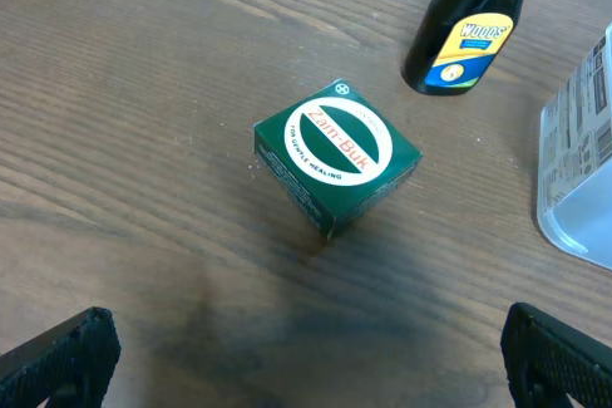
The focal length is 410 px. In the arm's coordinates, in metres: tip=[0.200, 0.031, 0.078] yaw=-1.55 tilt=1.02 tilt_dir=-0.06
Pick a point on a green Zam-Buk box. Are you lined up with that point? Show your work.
Green Zam-Buk box: pixel (340, 157)
Where the gripper would land if it went straight down: (267, 376)
Error right in the image ≈ 0.030 m
Error up in the image ≈ 0.097 m
Image right, in the arm's axes = (cos(yaw), sin(yaw)) = (cos(-1.55), sin(-1.55)) = (0.021, -1.000)
Image up, in the arm's axes = (-sin(yaw), cos(yaw)) = (1.000, 0.021)
Move = error right × image right + error up × image up = 0.030 × (0.021, -1.000) + 0.097 × (1.000, 0.021) = (0.098, -0.028) m
Goal = tip + move = (0.200, 0.031) + (0.098, -0.028) = (0.298, 0.003) m
Distance to move = √(0.098² + (-0.028)²) = 0.102 m
Lined up (within 0.02 m)? 0.102 ≥ 0.02, so no
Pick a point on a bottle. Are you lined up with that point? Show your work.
Bottle: pixel (468, 25)
Where the gripper would land if it went straight down: (267, 376)
Error right in the image ≈ 0.099 m
Error up in the image ≈ 0.172 m
Image right, in the arm's axes = (cos(yaw), sin(yaw)) = (cos(-1.55), sin(-1.55)) = (0.021, -1.000)
Image up, in the arm's axes = (-sin(yaw), cos(yaw)) = (1.000, 0.021)
Move = error right × image right + error up × image up = 0.099 × (0.021, -1.000) + 0.172 × (1.000, 0.021) = (0.174, -0.095) m
Goal = tip + move = (0.200, 0.031) + (0.174, -0.095) = (0.374, -0.064) m
Distance to move = √(0.174² + (-0.095)²) = 0.198 m
Lined up (within 0.02 m)? 0.198 ≥ 0.02, so no
